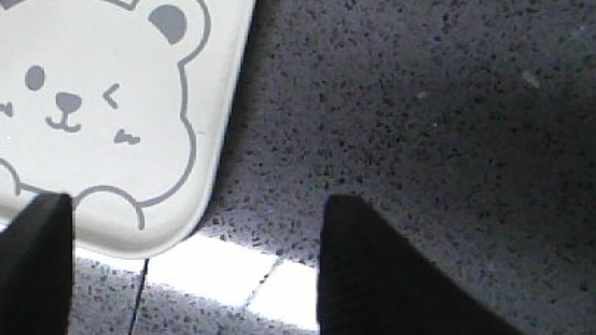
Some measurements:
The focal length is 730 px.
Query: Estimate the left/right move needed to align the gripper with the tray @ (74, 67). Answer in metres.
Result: 0.051 m to the left.
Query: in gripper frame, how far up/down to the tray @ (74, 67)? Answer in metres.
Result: 0.040 m down.
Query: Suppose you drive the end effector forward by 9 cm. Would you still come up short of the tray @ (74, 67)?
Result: yes
